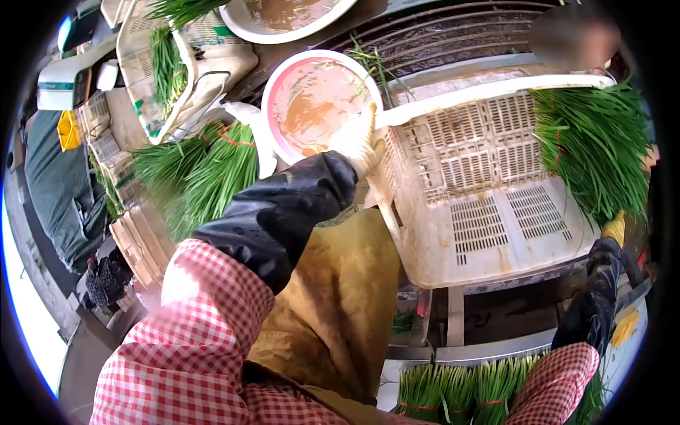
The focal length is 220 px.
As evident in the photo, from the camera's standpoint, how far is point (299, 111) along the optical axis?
0.640m

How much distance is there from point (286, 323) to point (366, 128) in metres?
0.398

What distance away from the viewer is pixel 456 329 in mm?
480

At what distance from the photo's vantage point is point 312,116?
638mm

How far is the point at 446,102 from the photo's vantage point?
27.3cm

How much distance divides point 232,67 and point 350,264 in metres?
0.698

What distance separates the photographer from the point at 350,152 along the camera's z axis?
329mm

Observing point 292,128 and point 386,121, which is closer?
point 386,121

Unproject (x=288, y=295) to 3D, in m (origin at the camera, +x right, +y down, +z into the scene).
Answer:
(-0.097, 0.171, 0.435)

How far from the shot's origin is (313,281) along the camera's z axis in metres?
0.418

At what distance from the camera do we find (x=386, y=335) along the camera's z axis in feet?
1.251

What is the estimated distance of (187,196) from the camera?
0.786 meters

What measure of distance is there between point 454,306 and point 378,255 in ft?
1.182

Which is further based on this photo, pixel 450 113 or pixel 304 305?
pixel 450 113

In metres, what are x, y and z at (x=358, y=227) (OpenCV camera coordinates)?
(0.054, 0.029, 0.485)

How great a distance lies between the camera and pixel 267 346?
32.1 cm

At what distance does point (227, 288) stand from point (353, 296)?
0.273m

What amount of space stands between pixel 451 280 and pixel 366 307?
0.979 feet

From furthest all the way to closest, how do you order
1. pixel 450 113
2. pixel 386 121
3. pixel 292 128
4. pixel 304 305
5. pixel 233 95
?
pixel 233 95 → pixel 292 128 → pixel 450 113 → pixel 304 305 → pixel 386 121

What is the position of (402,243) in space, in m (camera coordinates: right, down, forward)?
(0.162, 0.068, 0.493)

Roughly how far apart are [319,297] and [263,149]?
53.9 centimetres

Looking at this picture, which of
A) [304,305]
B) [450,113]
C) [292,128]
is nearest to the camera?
[304,305]

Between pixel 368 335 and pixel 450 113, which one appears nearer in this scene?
pixel 368 335
